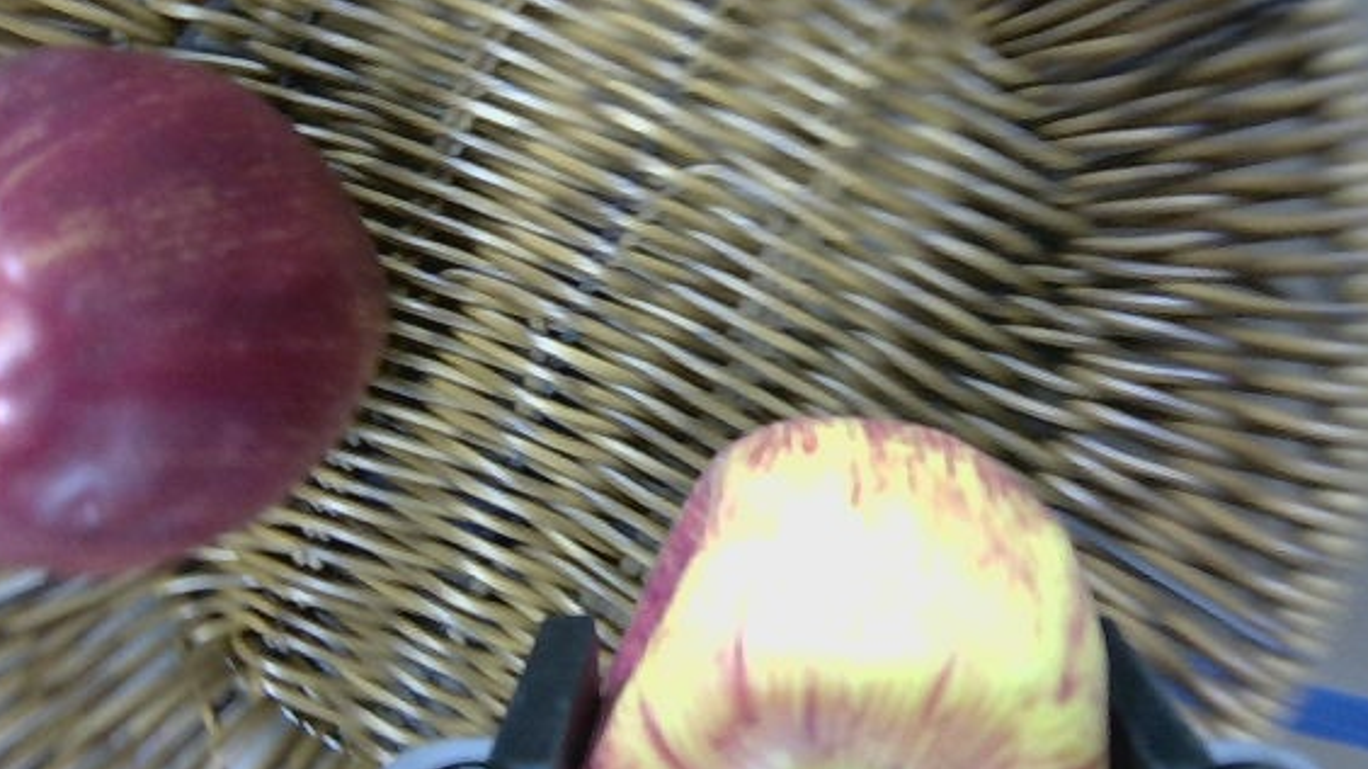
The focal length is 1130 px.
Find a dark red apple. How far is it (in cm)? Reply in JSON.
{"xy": [139, 311], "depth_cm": 13.9}
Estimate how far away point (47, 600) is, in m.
0.212
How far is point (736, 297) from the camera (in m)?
0.211
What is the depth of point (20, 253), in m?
0.131
